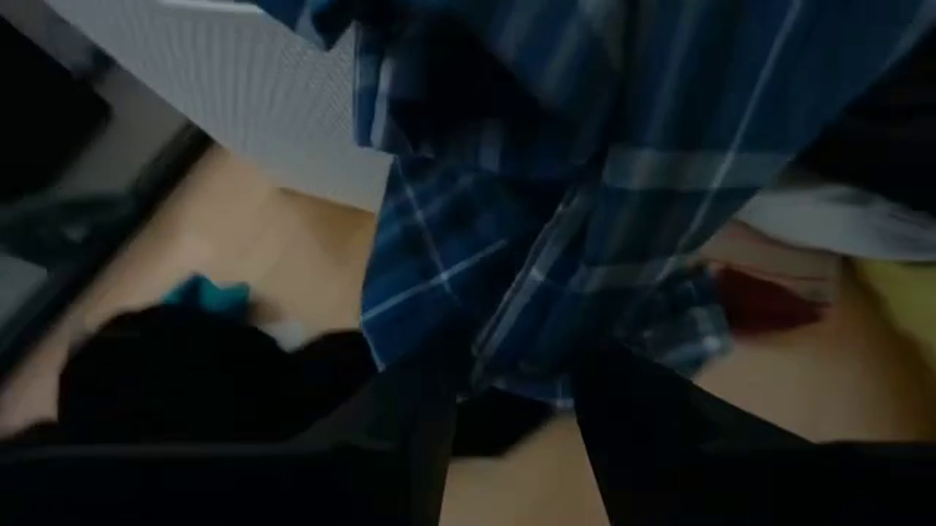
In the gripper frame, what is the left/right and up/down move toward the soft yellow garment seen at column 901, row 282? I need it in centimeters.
right 17.8 cm, down 2.1 cm
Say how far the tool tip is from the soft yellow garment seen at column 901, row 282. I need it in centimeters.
20.3 cm
